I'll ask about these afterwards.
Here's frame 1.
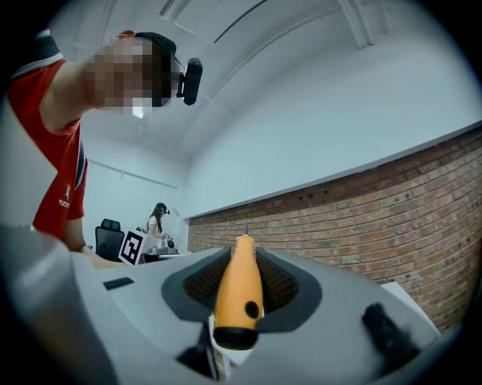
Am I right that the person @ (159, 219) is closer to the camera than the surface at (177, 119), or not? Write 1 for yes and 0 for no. 1
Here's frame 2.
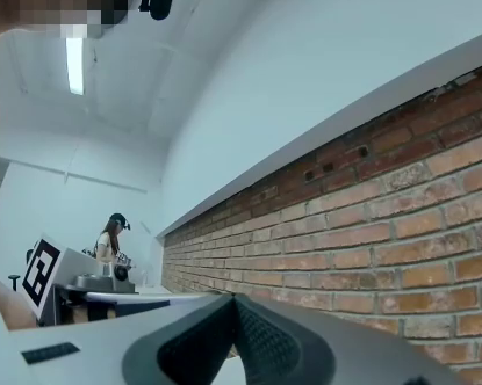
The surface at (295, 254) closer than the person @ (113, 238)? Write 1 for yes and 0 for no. 1
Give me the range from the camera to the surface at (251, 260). In this image, the depth of the surface at (251, 260) is roughly 2.5 ft.
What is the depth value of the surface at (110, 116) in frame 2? The surface at (110, 116) in frame 2 is at a depth of 7.9 ft.
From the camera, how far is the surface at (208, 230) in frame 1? Seen from the camera, the surface at (208, 230) in frame 1 lies at a depth of 5.6 ft.
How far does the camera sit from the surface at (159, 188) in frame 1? The estimated depth of the surface at (159, 188) in frame 1 from the camera is 7.1 ft.
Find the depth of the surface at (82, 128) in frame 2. The estimated depth of the surface at (82, 128) in frame 2 from the camera is 7.3 ft.
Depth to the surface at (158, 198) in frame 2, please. The estimated depth of the surface at (158, 198) in frame 2 from the camera is 8.5 ft.
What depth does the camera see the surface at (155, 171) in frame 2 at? The distance from the camera to the surface at (155, 171) in frame 2 is 8.9 ft.
